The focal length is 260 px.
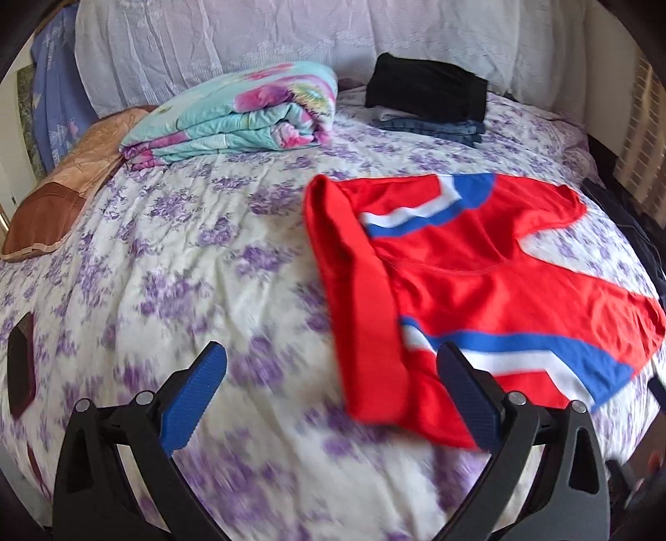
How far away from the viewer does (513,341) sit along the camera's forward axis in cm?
20.3

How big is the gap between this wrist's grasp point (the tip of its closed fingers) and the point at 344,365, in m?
0.068

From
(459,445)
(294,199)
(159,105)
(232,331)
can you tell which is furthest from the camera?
(159,105)

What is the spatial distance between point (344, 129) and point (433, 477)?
24.07 inches

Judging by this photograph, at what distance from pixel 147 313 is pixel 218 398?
123 millimetres

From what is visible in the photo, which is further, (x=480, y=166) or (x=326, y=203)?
(x=480, y=166)

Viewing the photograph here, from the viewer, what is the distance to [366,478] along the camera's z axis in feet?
0.456

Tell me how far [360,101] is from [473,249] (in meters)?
0.540

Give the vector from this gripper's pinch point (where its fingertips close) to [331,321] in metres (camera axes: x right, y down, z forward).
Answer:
(0.001, 0.005, 0.083)

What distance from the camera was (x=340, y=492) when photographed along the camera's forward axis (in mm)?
133

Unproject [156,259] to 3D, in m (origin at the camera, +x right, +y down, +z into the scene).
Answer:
(-0.213, -0.017, 0.261)

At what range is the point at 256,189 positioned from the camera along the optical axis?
1.135 feet

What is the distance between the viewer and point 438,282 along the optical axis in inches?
9.42

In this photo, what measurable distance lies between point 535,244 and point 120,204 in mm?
697

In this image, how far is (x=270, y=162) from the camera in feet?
1.291

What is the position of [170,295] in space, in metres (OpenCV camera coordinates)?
(-0.168, 0.022, 0.231)

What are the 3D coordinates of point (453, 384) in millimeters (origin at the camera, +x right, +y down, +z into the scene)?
(51, 46, 91)

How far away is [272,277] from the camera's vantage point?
0.254 meters

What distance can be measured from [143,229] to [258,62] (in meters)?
0.618

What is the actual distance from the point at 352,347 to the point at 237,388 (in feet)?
0.319

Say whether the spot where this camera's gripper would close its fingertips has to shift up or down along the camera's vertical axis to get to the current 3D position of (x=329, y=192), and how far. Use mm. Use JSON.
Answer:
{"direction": "up", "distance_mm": 125}

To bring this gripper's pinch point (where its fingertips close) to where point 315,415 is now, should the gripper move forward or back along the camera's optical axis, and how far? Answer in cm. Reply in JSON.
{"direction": "forward", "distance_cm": 3.9}

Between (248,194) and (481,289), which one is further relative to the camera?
(248,194)

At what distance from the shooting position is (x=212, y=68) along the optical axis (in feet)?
1.745

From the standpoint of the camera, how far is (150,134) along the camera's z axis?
14.52 inches

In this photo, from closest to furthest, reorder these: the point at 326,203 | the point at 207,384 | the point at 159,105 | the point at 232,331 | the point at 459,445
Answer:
the point at 207,384, the point at 459,445, the point at 232,331, the point at 326,203, the point at 159,105

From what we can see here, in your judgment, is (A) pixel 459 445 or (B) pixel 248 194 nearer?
(A) pixel 459 445
